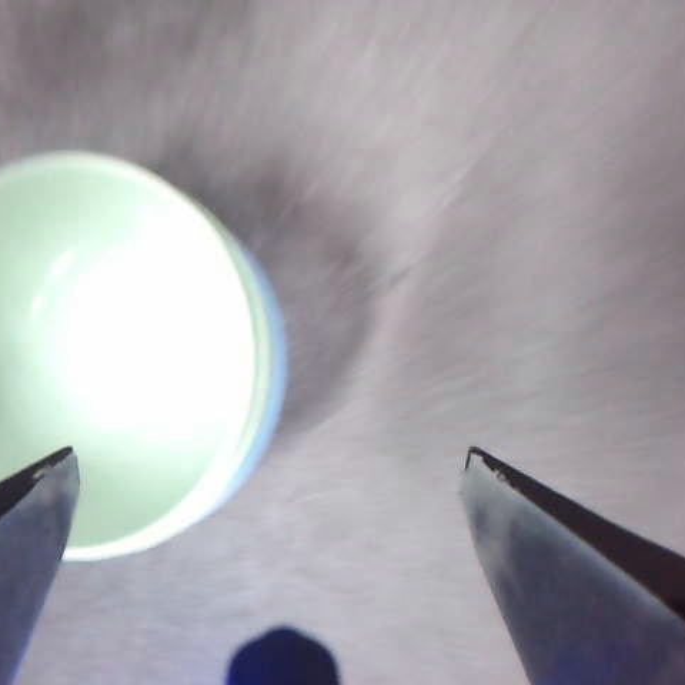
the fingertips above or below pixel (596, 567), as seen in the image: above
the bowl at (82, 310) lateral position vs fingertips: 8.5 centimetres to the left
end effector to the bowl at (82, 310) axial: 15.8 centimetres
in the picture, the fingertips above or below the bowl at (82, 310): below
